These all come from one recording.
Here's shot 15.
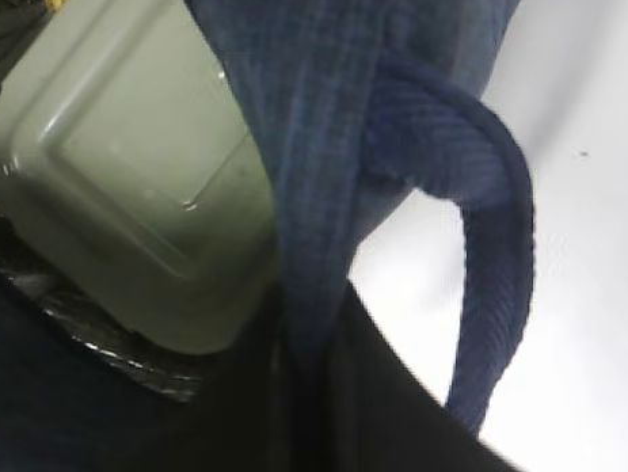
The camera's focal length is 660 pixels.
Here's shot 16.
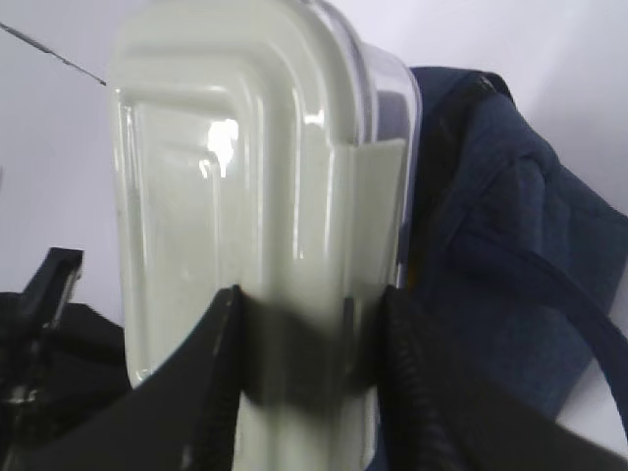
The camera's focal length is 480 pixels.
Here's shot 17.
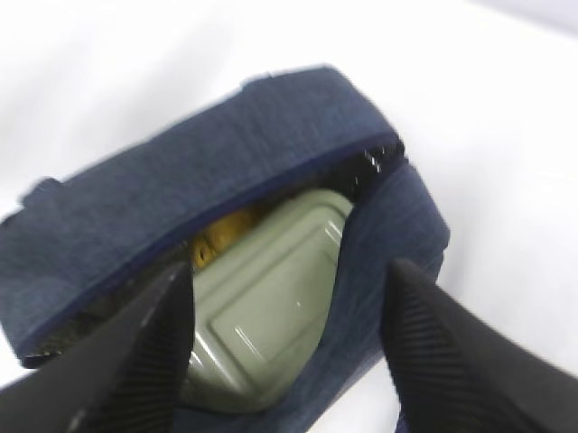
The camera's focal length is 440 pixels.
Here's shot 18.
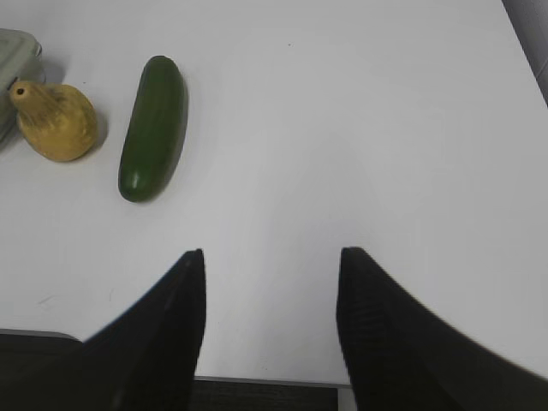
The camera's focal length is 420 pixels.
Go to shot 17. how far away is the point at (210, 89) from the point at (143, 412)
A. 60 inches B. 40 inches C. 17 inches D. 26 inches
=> C
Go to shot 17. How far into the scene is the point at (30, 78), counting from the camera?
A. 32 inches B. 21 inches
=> B
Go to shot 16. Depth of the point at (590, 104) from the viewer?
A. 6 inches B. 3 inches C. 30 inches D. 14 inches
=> D
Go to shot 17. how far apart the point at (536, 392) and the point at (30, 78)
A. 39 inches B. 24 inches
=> B
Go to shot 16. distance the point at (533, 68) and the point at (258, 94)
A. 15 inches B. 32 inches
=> A
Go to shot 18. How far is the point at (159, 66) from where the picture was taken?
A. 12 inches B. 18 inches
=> B
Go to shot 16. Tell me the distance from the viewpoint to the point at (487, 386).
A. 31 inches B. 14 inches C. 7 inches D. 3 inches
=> D
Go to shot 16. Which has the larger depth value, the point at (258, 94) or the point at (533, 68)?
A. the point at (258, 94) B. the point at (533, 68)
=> B
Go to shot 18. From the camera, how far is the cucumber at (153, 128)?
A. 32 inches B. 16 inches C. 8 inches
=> B
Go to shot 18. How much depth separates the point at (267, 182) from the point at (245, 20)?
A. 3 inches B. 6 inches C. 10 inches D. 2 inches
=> B
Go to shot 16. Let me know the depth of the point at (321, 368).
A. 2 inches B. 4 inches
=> B
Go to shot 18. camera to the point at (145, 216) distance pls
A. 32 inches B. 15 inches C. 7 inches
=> B
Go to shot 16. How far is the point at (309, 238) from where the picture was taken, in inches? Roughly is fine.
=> 4 inches
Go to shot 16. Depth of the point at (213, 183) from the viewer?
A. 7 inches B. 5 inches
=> B
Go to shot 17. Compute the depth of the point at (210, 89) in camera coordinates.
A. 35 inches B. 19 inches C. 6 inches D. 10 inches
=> B
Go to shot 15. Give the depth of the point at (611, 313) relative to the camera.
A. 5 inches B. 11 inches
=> B
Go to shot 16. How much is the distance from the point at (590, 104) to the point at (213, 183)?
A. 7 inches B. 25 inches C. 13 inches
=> C
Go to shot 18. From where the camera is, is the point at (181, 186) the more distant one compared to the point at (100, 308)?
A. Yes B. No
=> A
